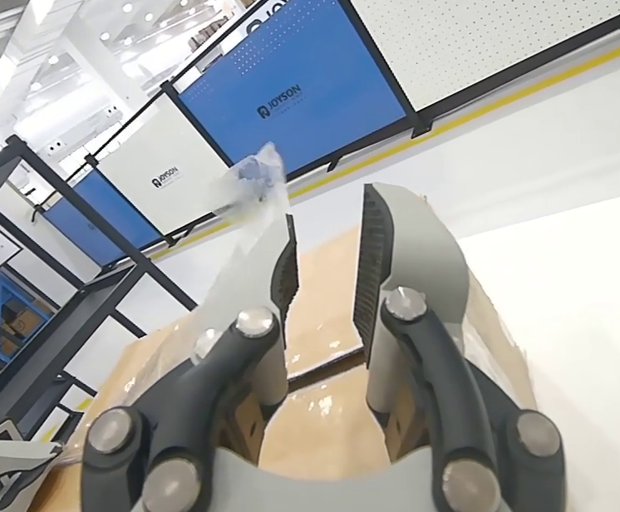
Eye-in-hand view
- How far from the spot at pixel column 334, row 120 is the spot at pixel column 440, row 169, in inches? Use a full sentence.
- As the crow flies, the spot at pixel column 440, row 169 to the spot at pixel column 334, row 120 is 30.6in.
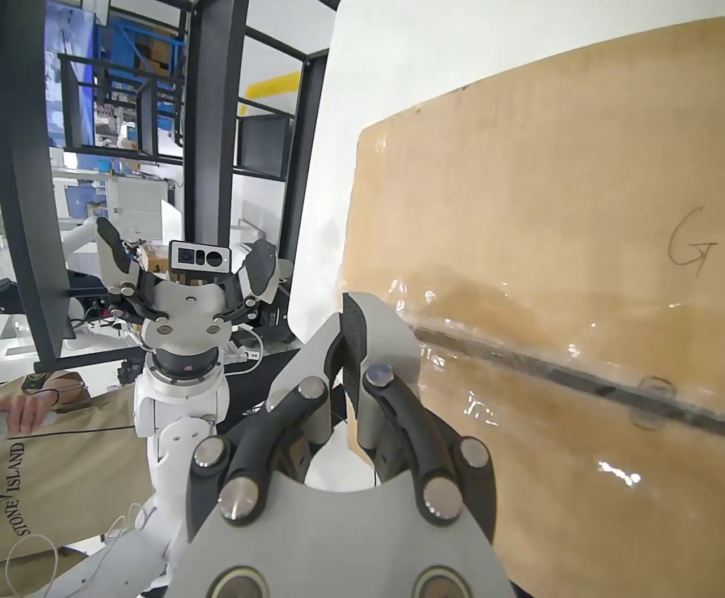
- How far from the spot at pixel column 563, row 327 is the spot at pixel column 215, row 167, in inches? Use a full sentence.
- As the crow flies, the spot at pixel column 215, row 167 to the spot at pixel column 563, row 327 is 26.3in.
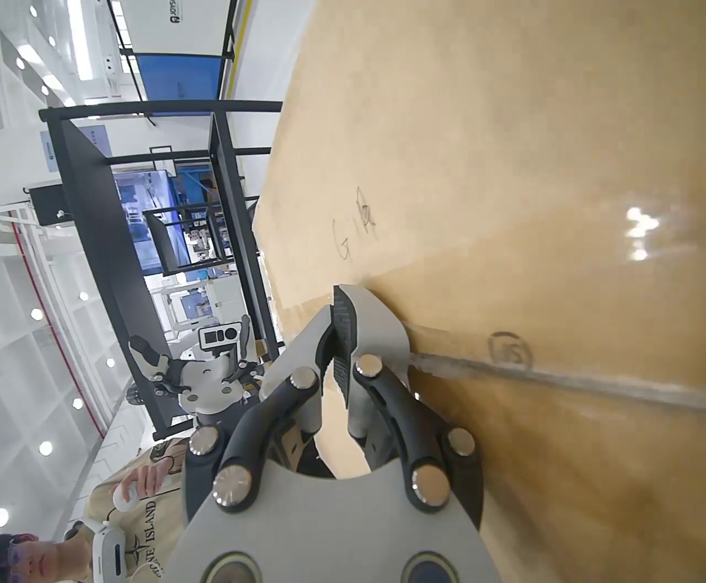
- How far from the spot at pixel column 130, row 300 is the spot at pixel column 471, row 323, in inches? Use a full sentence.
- As the crow flies, the spot at pixel column 471, row 323 to the spot at pixel column 130, row 300 is 34.0in.
